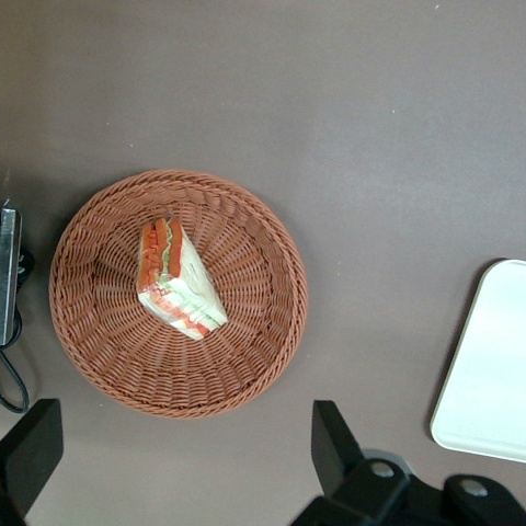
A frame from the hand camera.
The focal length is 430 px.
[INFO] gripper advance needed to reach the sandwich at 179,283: 23.3 cm
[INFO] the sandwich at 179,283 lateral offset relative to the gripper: left 2.6 cm
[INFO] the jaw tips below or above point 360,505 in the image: above
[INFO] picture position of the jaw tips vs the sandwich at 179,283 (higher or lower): lower
